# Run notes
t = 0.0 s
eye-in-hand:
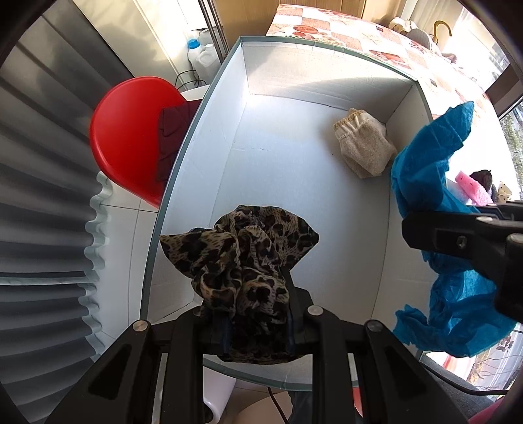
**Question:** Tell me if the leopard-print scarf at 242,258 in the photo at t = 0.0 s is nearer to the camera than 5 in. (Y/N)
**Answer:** Y

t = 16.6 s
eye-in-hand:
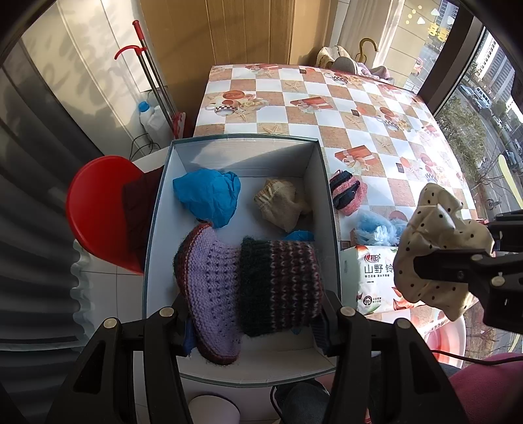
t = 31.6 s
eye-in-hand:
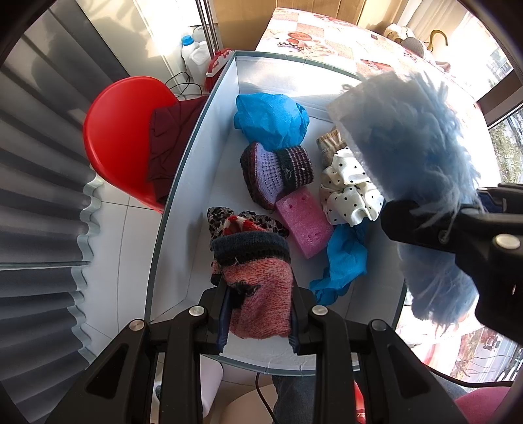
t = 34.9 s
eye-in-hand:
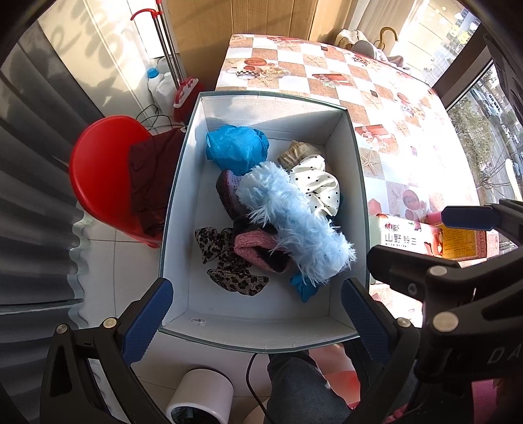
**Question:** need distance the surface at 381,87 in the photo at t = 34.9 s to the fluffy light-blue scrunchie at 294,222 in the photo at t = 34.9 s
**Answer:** 20.5 in

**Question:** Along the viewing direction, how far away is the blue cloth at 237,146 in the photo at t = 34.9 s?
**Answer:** 9.0 in

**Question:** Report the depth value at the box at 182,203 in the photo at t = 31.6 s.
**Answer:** 6.3 in

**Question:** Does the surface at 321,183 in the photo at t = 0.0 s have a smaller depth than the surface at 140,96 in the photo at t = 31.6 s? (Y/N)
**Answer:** Y

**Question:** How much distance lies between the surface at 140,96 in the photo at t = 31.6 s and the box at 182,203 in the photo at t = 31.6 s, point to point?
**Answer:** 17.4 in

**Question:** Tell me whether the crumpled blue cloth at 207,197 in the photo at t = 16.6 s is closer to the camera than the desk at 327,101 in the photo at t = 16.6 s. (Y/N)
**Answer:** Y

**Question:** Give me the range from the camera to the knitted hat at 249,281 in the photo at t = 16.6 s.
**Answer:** 3.2 in

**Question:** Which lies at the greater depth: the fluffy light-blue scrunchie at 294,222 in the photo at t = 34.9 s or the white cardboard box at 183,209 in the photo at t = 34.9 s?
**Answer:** The white cardboard box

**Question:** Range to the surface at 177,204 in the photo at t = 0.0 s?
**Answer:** 5.3 in

